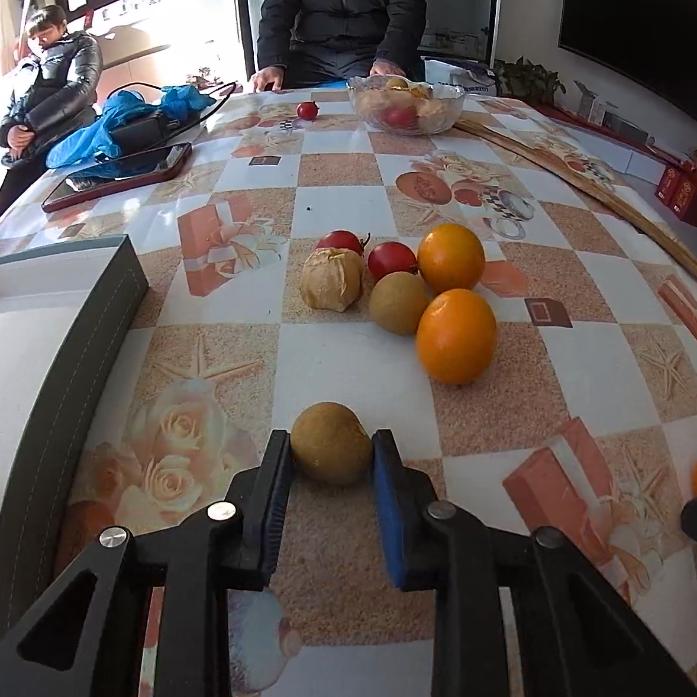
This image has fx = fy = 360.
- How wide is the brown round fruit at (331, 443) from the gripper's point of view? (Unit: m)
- The brown round fruit at (331, 443): about 0.025 m.
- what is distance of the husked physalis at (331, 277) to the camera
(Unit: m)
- Somewhere near 0.150 m.
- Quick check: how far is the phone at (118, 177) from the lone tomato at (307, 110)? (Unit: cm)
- Just about 21.1 cm.
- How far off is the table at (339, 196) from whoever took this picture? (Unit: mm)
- It's 232 mm away.
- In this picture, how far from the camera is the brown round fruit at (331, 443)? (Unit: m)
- Somewhere near 0.107 m.
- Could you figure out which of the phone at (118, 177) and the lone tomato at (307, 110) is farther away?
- It's the lone tomato.
